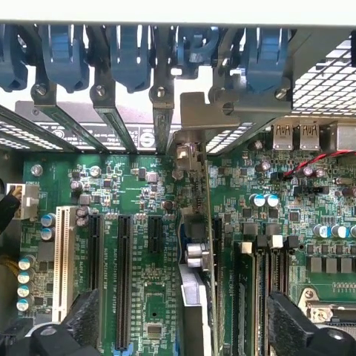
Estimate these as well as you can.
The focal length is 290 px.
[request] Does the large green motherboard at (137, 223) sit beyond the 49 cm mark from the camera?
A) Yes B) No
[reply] B) No
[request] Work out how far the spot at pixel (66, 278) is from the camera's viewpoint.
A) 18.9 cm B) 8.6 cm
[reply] A) 18.9 cm
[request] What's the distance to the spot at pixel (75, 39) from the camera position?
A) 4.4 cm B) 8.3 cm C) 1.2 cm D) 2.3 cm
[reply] B) 8.3 cm
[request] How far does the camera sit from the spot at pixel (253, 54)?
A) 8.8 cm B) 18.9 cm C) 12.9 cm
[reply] A) 8.8 cm
